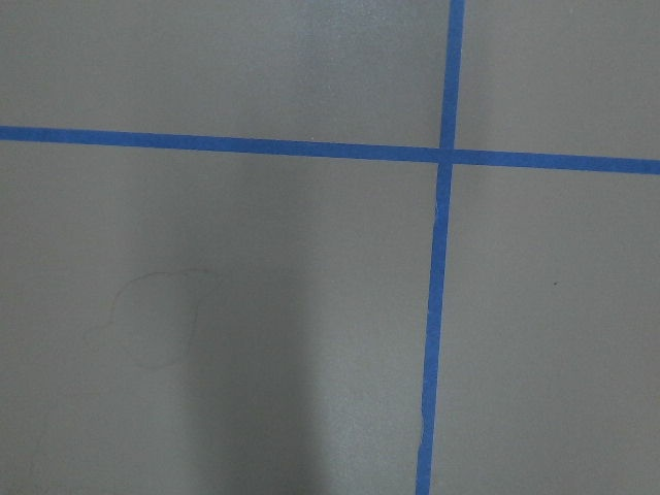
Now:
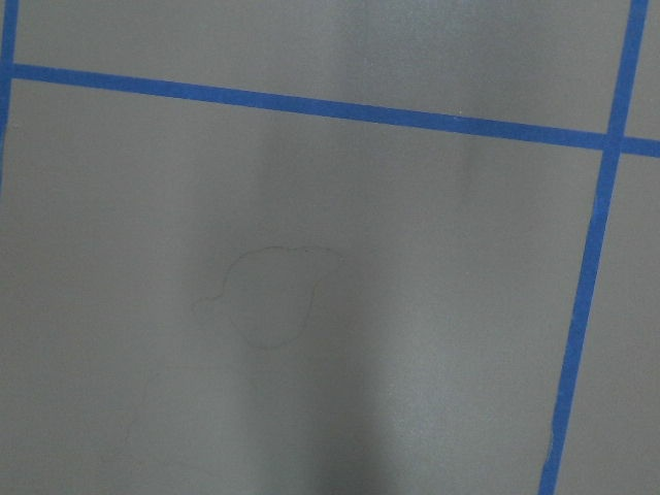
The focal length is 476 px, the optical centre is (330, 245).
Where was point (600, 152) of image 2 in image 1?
[436, 164]
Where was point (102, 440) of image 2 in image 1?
[6, 472]
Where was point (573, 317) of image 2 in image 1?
[429, 311]
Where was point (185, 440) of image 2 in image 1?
[86, 463]
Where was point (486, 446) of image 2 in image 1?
[366, 437]
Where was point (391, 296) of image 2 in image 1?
[267, 307]
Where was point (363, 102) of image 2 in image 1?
[226, 134]
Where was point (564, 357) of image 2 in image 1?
[425, 348]
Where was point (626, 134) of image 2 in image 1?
[455, 147]
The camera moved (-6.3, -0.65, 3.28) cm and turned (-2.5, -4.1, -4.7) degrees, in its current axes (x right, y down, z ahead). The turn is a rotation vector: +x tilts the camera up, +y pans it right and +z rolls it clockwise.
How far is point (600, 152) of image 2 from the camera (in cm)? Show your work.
In image 1: (436, 164)
Lens distortion: small
Without the rotation = (436, 164) rotated by (2.5, 4.1, 4.7) degrees = (481, 151)
Disparity in x = 481 - 600 = -119 px
Pixels from centre = 481 - 330 = 151 px
Depth = (focal length × move right - pixels from centre × move ahead) / disparity = (476 × (-6.3) - 151 × 3.28) / (-119) = (-2998.8 - 495.28) / (-119) = -3494.08 / (-119) = 29.4 cm
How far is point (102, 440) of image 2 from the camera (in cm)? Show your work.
In image 1: (6, 472)
Lens distortion: small
Without the rotation = (6, 472) rotated by (2.5, 4.1, 4.7) degrees = (43, 414)
Disparity in x = 43 - 102 = -59 px
Pixels from centre = 43 - 330 = -287 px
Depth = (focal length × move right - pixels from centre × move ahead) / disparity = (476 × (-6.3) - (-287) × 3.28) / (-59) = (-2998.8 - (-941.36)) / (-59) = -2057.44 / (-59) = 34.9 cm
